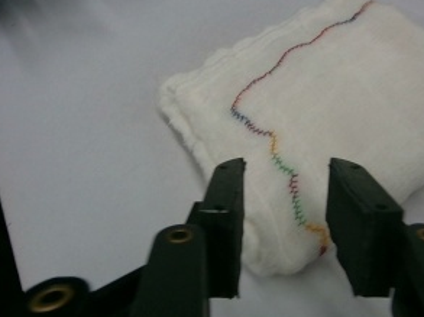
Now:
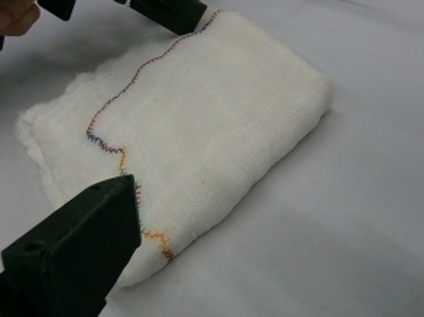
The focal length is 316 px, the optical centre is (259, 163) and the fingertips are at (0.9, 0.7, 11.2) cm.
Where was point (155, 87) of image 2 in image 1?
[305, 74]
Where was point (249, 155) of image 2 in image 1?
[416, 163]
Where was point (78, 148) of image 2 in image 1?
[225, 124]
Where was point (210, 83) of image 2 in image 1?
[367, 79]
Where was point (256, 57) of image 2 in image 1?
[418, 59]
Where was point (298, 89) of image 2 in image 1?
out of view
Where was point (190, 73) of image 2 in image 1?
[343, 65]
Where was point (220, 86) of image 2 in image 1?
[378, 84]
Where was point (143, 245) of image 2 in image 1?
[304, 237]
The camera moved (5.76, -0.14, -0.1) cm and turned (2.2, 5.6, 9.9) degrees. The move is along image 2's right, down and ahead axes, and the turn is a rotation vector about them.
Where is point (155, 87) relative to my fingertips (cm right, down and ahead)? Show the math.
Same point in image 1: (305, 74)
Lens distortion: small
With the camera's turn undone = (305, 74) rotated by (-2.2, -5.6, -9.9) degrees = (259, 84)
Parallax in x = 259 - 155 = 104 px
Pixels from centre = 259 - 259 = 0 px
Depth = (focal length · move right - pixels from centre · move ahead) / parallax = (316 · 5.76 - 0 · (-0.1)) / 104 = (1820.16 - 0) / 104 = 1820.16 / 104 = 17.5 cm
Right of the camera = (x - centre x) · depth / focal length = (155 - 259) · 17.5 / 316 = -5.8 cm
Down from the camera = (y - centre y) · depth / focal length = (87 - 163) · 17.5 / 316 = -4.2 cm
Offset = (right, down, depth) - fingertips = (-5.8, -4.2, 17.5) - (0.9, 0.7, 11.2) = (-6.7, -4.9, 6.3) cm
Between the fingers? no
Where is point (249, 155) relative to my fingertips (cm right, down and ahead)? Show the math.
Same point in image 1: (416, 163)
Lens distortion: small
With the camera's turn undone = (416, 163) rotated by (-2.2, -5.6, -9.9) degrees = (378, 152)
Parallax in x = 378 - 249 = 129 px
Pixels from centre = 378 - 259 = 119 px
Depth = (focal length · move right - pixels from centre · move ahead) / parallax = (316 · 5.76 - 119 · (-0.1)) / 129 = (1820.16 - (-11.9)) / 129 = 1832.06 / 129 = 14.2 cm
Right of the camera = (x - centre x) · depth / focal length = (249 - 259) · 14.2 / 316 = -0.4 cm
Down from the camera = (y - centre y) · depth / focal length = (155 - 163) · 14.2 / 316 = -0.4 cm
Offset = (right, down, depth) - fingertips = (-0.4, -0.4, 14.2) - (0.9, 0.7, 11.2) = (-1.3, -1.1, 3.0) cm
Between the fingers? no
